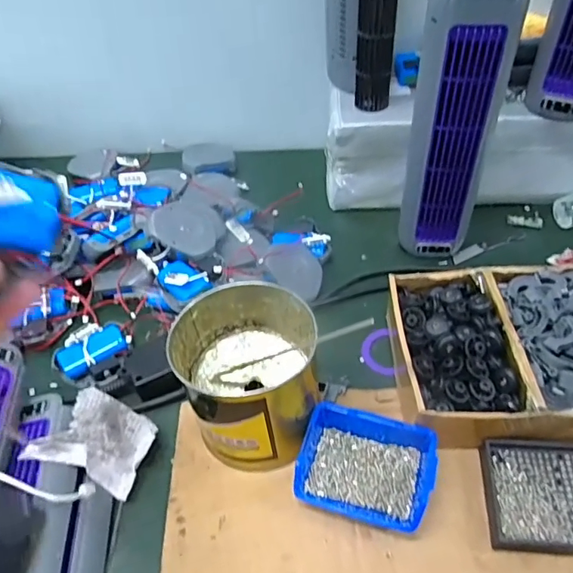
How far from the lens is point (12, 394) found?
447 millimetres

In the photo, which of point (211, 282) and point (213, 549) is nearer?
point (213, 549)

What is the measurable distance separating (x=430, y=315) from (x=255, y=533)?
0.25 m

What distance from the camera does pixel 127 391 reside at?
51.1 cm

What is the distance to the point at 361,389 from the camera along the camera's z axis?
0.50 meters

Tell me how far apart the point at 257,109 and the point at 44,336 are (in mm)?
597

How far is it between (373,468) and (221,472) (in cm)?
13.7

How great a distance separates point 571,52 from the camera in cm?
54.6

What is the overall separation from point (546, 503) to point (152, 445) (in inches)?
13.81

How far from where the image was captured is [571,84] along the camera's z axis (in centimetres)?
56.1

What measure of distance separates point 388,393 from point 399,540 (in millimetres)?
141

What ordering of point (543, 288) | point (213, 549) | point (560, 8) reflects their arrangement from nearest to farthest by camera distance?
point (213, 549), point (543, 288), point (560, 8)

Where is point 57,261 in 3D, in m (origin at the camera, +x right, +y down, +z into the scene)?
(-0.255, -0.027, 0.575)

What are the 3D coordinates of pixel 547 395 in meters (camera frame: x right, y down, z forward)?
(0.232, 0.097, 0.429)

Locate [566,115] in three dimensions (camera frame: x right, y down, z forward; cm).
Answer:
(32.9, -20.0, 58.2)

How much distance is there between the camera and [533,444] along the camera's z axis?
1.441 ft

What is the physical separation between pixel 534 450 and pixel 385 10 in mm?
487

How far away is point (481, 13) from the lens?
42.3 cm

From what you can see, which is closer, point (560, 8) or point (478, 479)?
point (478, 479)

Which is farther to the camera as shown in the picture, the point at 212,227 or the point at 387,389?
the point at 212,227

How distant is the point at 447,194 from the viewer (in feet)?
1.82

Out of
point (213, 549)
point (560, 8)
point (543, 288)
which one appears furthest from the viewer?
point (560, 8)

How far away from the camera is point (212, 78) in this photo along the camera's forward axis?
1.01 m
